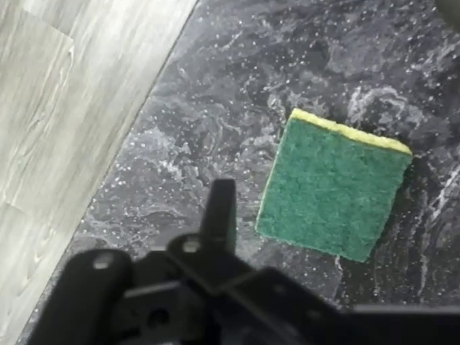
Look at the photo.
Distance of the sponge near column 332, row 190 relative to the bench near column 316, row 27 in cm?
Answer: 9.1 cm
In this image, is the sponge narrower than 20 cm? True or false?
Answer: true
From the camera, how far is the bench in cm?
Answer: 26.4 cm
